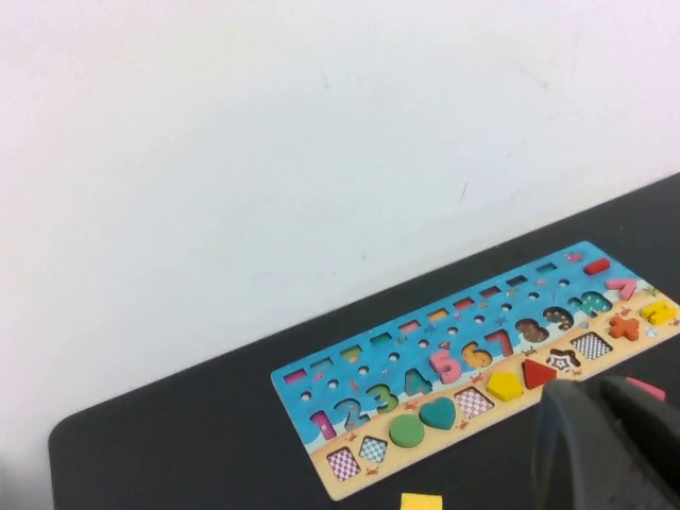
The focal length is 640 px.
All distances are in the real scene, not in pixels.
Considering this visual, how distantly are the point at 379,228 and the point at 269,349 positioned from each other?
20.5 cm

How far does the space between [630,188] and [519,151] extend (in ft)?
0.802

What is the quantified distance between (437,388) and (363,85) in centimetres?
34.0

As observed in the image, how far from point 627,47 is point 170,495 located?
743 mm

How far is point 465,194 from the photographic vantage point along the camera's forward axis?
83.3cm

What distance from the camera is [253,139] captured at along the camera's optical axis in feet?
2.183

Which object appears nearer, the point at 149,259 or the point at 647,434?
the point at 647,434

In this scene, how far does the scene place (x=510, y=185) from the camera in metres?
0.857

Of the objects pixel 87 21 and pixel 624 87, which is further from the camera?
pixel 624 87

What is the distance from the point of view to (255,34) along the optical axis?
610 millimetres

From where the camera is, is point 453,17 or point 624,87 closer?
point 453,17

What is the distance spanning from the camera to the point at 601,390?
0.354ft

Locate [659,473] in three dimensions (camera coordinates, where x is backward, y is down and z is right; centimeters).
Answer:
(-8.4, 2.7, 4.1)

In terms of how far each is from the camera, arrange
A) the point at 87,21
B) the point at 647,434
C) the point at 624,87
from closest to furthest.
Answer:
the point at 647,434
the point at 87,21
the point at 624,87

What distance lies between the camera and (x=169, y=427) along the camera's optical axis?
2.390 feet

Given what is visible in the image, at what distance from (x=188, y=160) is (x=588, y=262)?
53.1cm

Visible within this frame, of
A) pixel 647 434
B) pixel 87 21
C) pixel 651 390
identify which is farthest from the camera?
pixel 651 390

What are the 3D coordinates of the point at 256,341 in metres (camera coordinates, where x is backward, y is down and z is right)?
(-0.825, 0.103, -0.109)

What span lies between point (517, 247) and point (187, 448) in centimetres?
51.4

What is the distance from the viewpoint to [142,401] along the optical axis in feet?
2.517

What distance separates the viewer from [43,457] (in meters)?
0.779

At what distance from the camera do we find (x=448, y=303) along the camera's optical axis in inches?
32.71

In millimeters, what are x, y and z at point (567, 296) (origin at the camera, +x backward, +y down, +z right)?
(-806, 44, 280)
